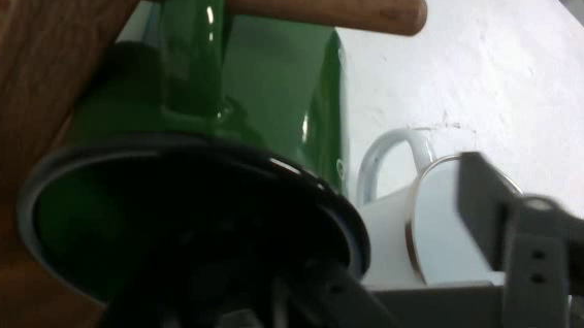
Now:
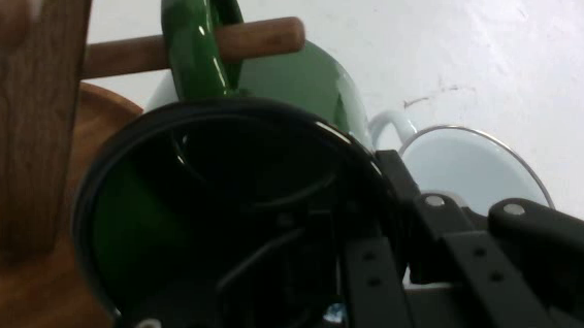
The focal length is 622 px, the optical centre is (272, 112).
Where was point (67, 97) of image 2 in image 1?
[117, 12]
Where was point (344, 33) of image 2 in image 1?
[361, 42]
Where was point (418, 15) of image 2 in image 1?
[434, 44]
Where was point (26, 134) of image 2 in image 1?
[47, 46]
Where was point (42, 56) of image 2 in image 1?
out of view
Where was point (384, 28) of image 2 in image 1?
[400, 47]
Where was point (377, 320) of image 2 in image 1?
on the gripper
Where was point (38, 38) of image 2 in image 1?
out of view
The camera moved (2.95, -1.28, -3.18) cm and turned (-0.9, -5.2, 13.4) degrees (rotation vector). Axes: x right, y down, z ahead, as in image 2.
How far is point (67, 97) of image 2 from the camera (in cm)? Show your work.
In image 1: (117, 12)
Lens distortion: small
Corrected for the turn = (117, 12) rotated by (0.9, 5.2, -13.4) degrees = (155, 36)
Shift in x = 155 − 67 = 88 px
Pixels from centre = 155 − 272 = -117 px
Depth = (focal length × move right − pixels from centre × move ahead) / shift = (622 × 2.95 − (-117) × (-3.18)) / 88 = (1834.9 − 372.06) / 88 = 1462.84 / 88 = 16.6 cm
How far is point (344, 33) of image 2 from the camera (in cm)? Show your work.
In image 1: (361, 42)
Lens distortion: small
Corrected for the turn = (361, 42) rotated by (0.9, 5.2, -13.4) degrees = (399, 5)
Shift in x = 399 − 344 = 55 px
Pixels from centre = 399 − 272 = 127 px
Depth = (focal length × move right − pixels from centre × move ahead) / shift = (622 × 2.95 − 127 × (-3.18)) / 55 = (1834.9 − (-403.86)) / 55 = 2238.76 / 55 = 40.7 cm
